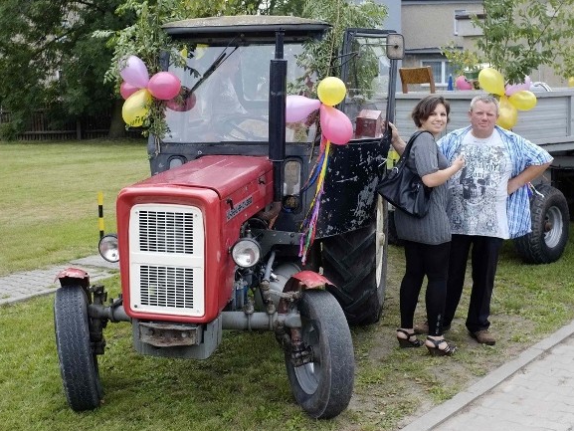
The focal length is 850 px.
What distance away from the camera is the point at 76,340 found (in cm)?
503

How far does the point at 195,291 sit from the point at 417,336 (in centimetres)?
250

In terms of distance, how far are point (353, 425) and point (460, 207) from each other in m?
1.99

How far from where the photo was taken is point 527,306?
758 centimetres

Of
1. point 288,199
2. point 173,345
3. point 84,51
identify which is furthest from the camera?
point 84,51

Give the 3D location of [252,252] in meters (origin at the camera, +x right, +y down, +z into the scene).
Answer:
(-0.20, 0.21, 4.89)

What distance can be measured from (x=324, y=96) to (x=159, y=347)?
1.90 meters

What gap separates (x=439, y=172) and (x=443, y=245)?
55 centimetres

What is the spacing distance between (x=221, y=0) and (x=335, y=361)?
3.61 metres

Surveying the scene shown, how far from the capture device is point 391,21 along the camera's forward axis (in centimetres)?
2970

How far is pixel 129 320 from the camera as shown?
5.04 meters

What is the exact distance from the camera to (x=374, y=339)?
21.9 ft

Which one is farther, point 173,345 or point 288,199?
point 288,199

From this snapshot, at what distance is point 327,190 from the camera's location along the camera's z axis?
19.3ft

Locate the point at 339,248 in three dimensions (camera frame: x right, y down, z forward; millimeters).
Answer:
(388, 241, 6299)

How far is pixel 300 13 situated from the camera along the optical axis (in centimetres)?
729

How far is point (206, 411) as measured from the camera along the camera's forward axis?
17.2ft

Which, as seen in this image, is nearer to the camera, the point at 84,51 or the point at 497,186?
the point at 497,186

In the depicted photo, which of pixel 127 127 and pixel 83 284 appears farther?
pixel 127 127

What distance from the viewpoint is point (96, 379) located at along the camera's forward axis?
5.22 meters

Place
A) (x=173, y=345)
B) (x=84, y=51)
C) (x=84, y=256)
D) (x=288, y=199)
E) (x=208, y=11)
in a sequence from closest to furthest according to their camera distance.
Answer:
(x=173, y=345), (x=288, y=199), (x=208, y=11), (x=84, y=256), (x=84, y=51)

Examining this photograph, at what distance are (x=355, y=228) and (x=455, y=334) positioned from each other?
1332 millimetres

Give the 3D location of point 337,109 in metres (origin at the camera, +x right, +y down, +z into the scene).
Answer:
(0.34, -0.70, 5.64)
